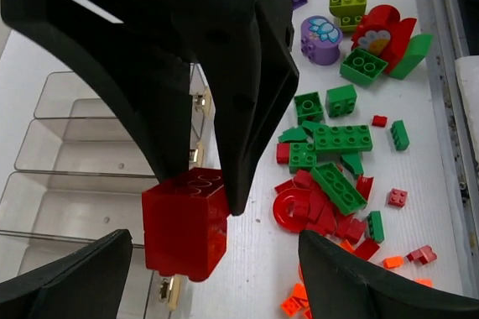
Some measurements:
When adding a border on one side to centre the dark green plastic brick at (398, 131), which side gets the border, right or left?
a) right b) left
a

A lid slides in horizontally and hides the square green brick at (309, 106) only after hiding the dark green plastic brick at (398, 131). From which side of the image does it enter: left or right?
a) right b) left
a

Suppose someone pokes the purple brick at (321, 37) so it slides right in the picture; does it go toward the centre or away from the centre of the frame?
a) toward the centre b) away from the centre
b

